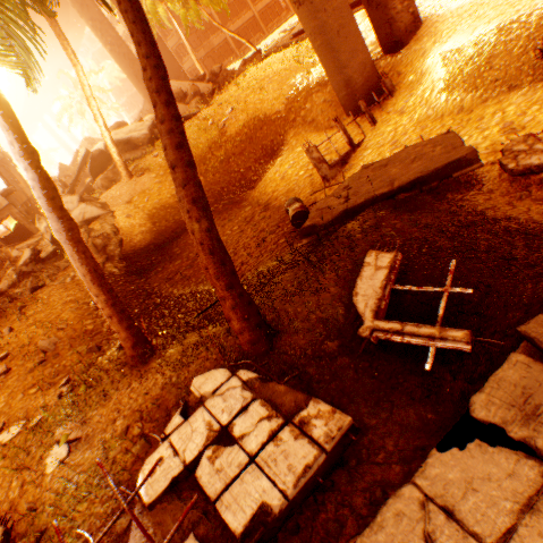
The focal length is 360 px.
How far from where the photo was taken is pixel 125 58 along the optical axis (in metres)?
29.8

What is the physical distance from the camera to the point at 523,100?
28.3ft

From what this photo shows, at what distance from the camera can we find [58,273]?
13.6m

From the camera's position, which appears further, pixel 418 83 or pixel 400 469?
pixel 418 83

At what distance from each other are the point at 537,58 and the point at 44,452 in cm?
1313

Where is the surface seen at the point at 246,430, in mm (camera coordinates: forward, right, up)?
(4117, -290, -1782)

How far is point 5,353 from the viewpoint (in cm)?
949

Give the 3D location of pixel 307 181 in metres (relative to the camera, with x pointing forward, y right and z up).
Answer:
(12.99, 1.27, 3.22)

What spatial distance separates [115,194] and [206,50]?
35.1 m

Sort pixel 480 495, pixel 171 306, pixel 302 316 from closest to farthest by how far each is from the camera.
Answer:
pixel 480 495, pixel 302 316, pixel 171 306

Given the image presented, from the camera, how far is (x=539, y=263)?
516 cm

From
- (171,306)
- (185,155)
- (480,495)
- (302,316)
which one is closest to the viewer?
(480,495)

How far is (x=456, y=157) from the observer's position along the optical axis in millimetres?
6852

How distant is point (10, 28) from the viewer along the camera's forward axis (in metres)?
5.89

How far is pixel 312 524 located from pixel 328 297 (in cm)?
308

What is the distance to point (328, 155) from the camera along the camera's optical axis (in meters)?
13.5

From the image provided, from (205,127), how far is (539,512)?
63.2ft

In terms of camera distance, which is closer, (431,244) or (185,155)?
(185,155)

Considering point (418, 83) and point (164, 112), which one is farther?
point (418, 83)

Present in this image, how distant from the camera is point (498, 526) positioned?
9.69 feet

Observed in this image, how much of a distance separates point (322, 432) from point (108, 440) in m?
3.51

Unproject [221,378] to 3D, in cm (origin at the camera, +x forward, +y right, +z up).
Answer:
(491, -68, -143)

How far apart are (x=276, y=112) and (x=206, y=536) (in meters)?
17.4
